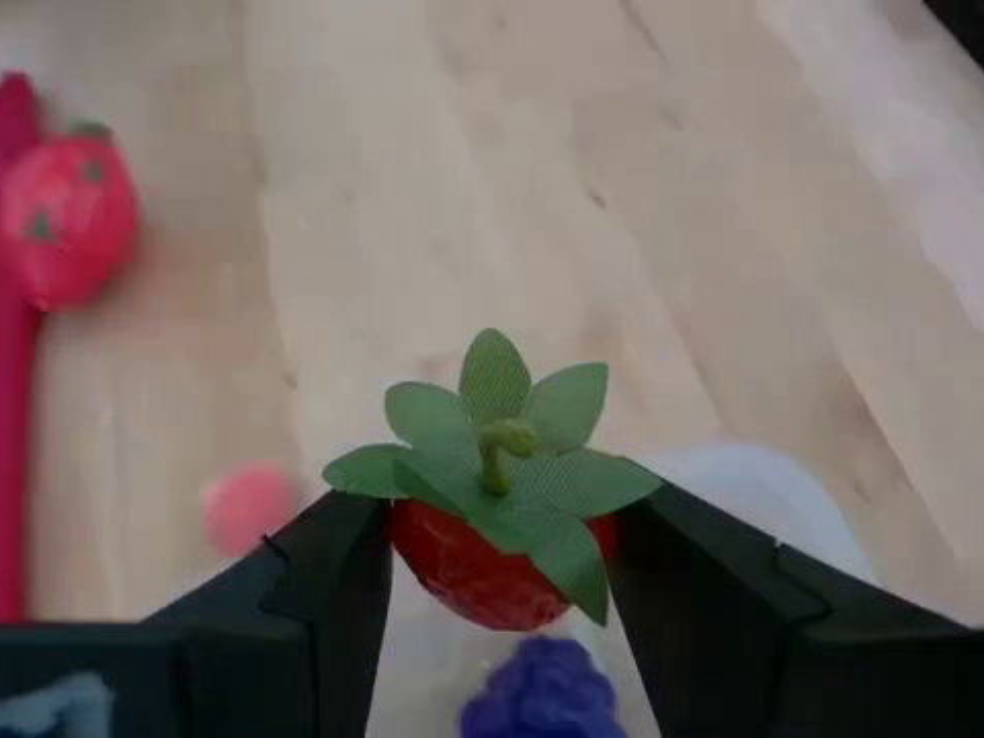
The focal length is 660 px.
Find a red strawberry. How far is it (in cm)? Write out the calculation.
Location: (488, 558)
Edges: (430, 384), (608, 577)
Size in the image = √((608 - 430)² + (577 - 384)²) = 263 px
Physical size ≈ 3.5 cm
Depth = focal length × physical size / size in the image = 660 × 3.5 / 263 = 8.8 cm
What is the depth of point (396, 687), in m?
0.20
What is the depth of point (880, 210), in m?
0.24
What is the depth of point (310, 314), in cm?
25.5
